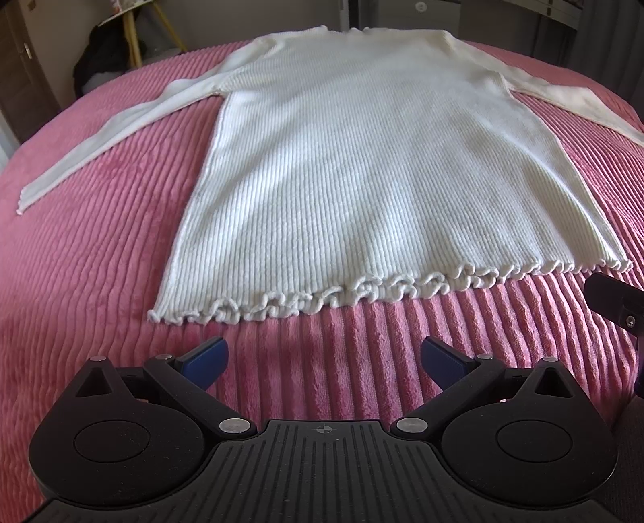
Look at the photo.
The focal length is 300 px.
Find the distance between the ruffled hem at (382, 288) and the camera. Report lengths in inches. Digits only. 6.8
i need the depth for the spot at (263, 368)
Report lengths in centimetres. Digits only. 15.2
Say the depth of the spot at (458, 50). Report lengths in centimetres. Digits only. 38.4
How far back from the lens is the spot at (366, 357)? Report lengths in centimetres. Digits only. 15.4
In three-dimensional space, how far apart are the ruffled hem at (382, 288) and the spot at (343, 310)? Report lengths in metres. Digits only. 0.026
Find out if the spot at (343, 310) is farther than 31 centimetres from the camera no
